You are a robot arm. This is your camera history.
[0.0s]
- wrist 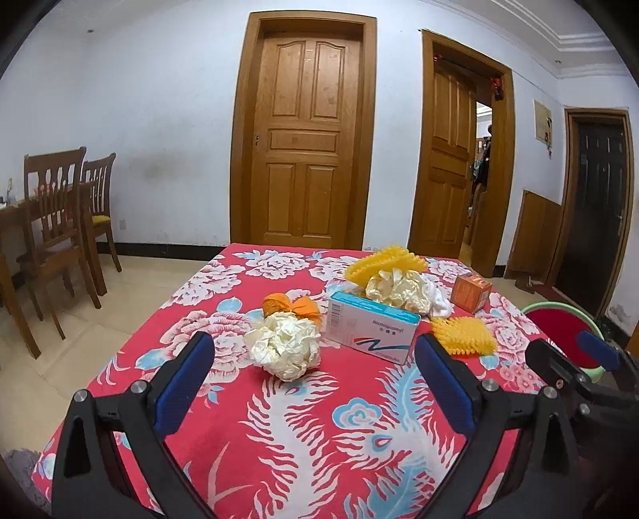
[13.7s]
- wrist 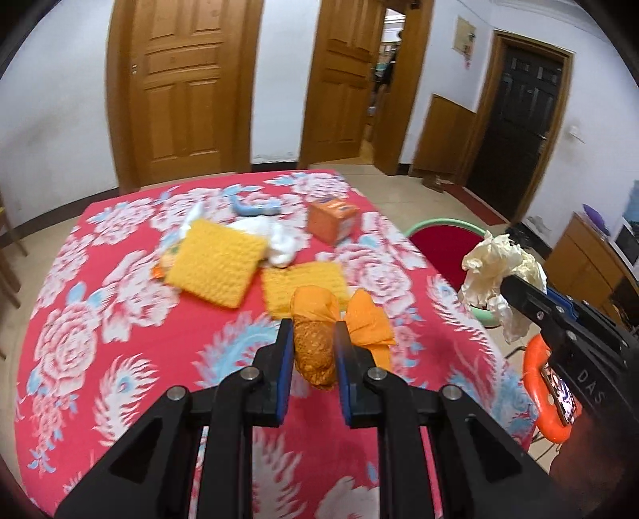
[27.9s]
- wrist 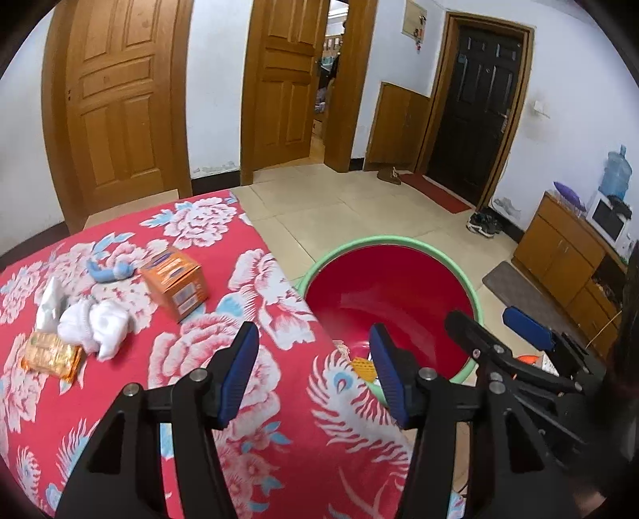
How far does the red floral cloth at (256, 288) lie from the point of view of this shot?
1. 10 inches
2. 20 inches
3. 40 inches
1.

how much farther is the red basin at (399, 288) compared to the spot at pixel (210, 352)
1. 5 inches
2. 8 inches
2.

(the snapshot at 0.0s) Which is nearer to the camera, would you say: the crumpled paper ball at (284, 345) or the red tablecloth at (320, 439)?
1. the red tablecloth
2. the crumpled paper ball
1.

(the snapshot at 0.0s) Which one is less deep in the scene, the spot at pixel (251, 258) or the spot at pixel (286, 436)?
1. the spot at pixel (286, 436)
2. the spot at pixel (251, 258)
1.

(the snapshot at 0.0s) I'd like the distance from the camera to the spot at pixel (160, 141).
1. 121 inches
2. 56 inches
2.

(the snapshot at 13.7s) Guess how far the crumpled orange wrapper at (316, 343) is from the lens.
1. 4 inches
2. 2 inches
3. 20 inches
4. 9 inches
1.

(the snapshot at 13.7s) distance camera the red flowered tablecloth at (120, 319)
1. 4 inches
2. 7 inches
2.

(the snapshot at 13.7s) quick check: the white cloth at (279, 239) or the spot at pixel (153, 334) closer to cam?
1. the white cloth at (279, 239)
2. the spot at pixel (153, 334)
2.

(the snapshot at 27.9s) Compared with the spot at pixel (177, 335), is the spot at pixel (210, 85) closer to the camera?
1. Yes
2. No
2.

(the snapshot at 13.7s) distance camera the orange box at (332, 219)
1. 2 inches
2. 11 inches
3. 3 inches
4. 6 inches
2.

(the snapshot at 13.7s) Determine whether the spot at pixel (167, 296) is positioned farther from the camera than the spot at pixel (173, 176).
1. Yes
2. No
2.

